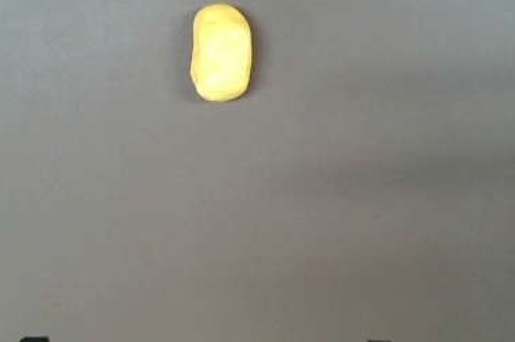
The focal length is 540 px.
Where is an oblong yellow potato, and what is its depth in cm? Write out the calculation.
Position in the image: (221, 32)
Endpoints: (221, 4), (221, 101)
Size in the image = 101 - 4 = 97 px
Real size ~ 8.9 cm
Depth = focal length * real size / size in the image = 540 * 8.9 / 97 = 49.5 cm
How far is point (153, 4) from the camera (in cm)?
53.9
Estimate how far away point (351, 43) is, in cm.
54.3
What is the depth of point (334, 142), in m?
0.565
